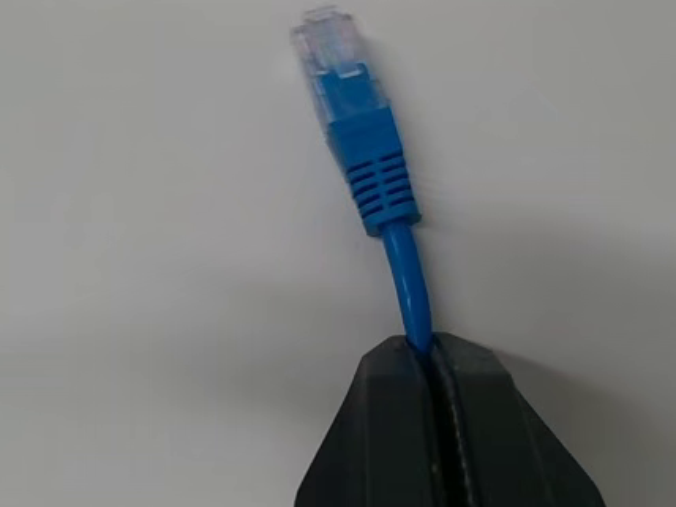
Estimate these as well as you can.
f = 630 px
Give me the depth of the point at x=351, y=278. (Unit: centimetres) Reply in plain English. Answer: About 10.6 cm from the camera.
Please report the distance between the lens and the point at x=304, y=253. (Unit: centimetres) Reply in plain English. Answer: The depth is 10.8 cm.
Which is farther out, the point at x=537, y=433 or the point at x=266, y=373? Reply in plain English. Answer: The point at x=266, y=373 is the more distant one.
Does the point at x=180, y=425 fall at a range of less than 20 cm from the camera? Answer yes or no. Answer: Yes.
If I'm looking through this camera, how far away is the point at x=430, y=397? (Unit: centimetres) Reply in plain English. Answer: Depth: 7.5 cm.
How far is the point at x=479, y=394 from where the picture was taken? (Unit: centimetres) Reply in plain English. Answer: About 7.3 cm.
